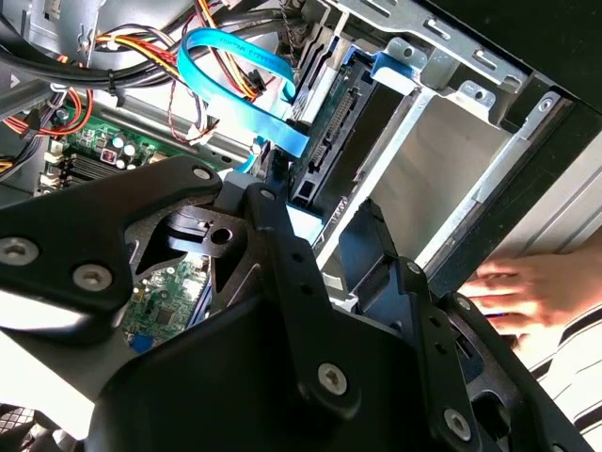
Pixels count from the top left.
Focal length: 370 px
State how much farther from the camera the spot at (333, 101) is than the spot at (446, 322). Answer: 0.060 metres behind.
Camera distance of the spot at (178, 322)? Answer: Looks like 0.400 metres.
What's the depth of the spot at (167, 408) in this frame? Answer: It's about 0.055 metres away.
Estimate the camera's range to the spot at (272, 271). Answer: Roughly 0.084 metres.
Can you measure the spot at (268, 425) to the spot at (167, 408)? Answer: Estimated: 0.016 metres.
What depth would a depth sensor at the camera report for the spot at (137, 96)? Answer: 0.288 metres from the camera.
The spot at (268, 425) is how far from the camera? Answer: Looks like 0.060 metres.
